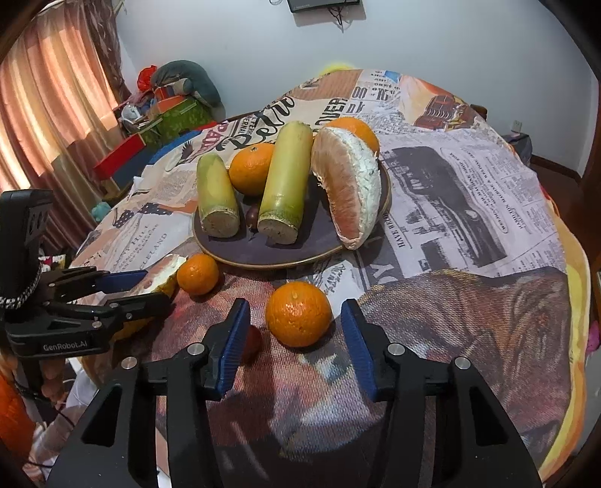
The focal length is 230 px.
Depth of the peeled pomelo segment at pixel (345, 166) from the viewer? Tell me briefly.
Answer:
About 0.140 meters from the camera.
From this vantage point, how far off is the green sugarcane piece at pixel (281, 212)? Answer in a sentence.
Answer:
That's 0.163 meters.
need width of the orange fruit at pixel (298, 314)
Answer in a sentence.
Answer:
I'd estimate 0.036 meters.
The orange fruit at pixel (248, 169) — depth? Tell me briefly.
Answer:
Roughly 0.212 meters.
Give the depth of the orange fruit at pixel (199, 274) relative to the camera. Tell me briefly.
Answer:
About 0.156 meters from the camera.
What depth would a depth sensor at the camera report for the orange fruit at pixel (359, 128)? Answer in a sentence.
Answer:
It's about 0.182 meters away.
